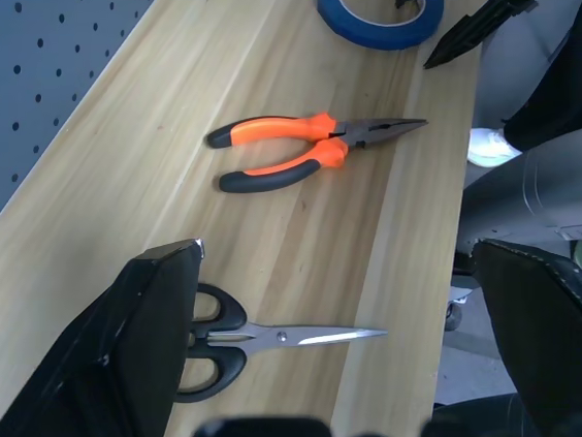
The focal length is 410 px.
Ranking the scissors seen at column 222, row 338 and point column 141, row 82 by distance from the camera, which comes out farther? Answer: It's point column 141, row 82.
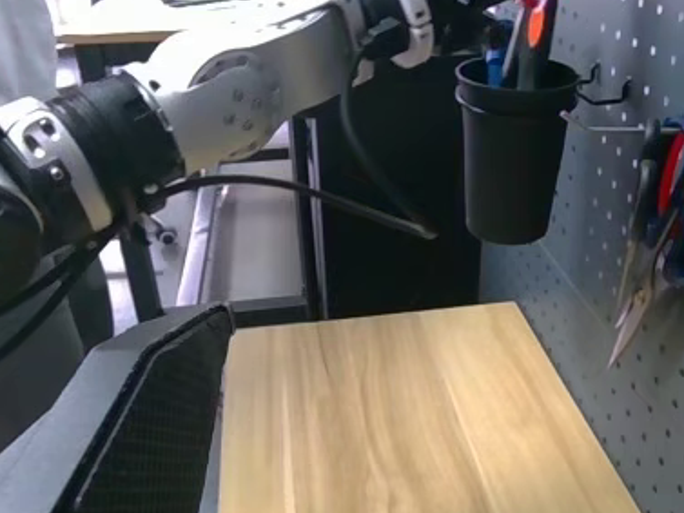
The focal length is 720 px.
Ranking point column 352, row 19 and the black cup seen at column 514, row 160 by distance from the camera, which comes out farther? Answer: It's the black cup seen at column 514, row 160.
